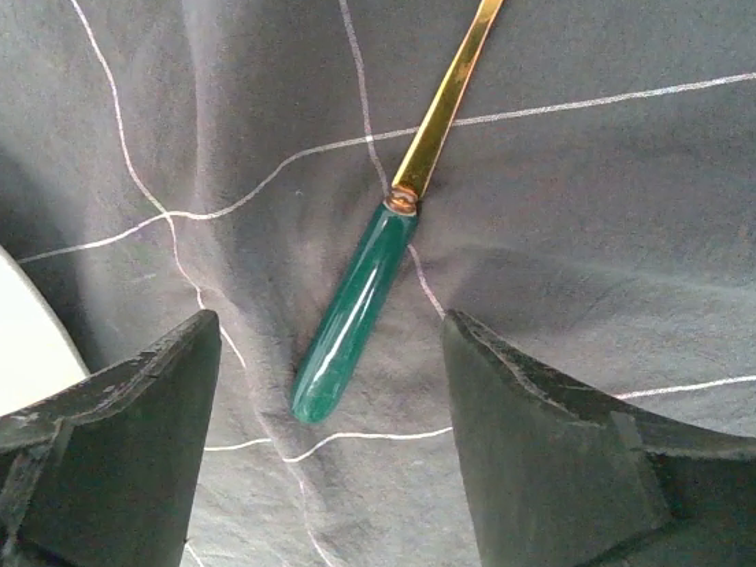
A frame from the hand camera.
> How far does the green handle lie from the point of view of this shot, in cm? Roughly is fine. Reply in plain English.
Relative to the camera, the green handle sits at a depth of 16 cm.
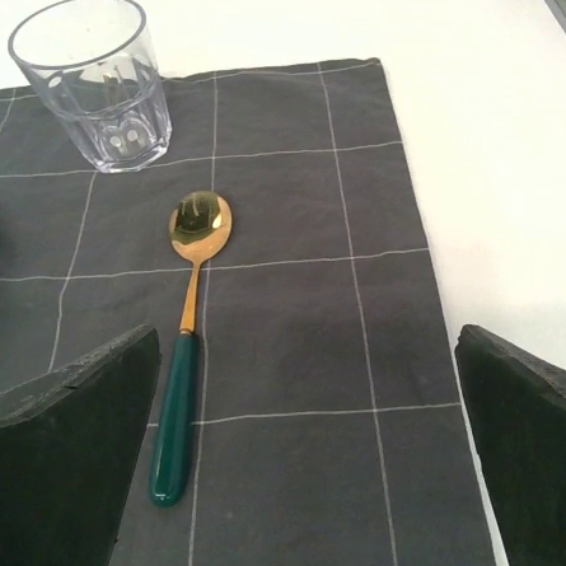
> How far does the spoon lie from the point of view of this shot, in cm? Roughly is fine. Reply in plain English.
Relative to the camera, the spoon sits at a depth of 30 cm.
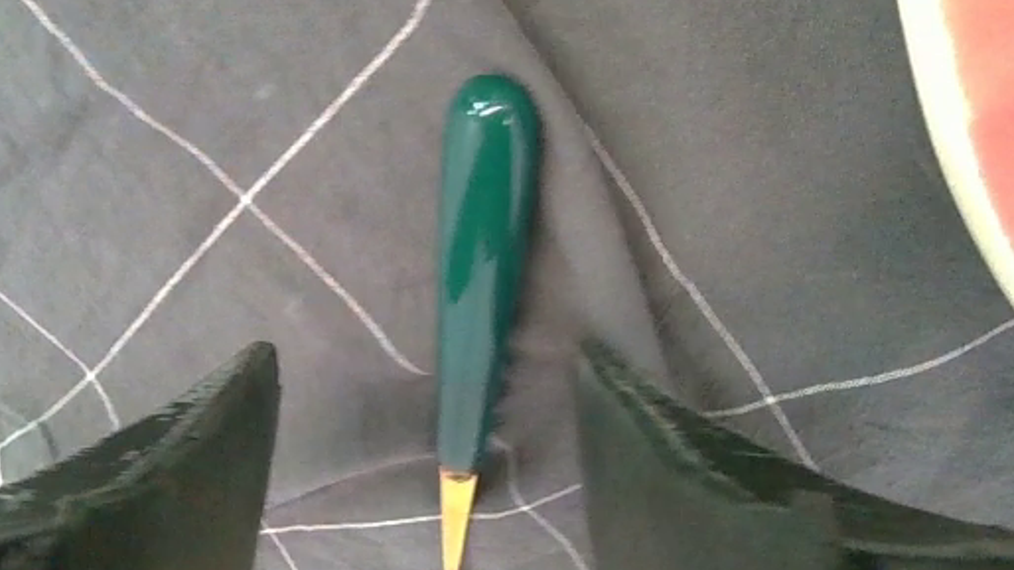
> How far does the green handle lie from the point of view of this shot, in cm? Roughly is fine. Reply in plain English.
Relative to the camera, the green handle sits at a depth of 13 cm.
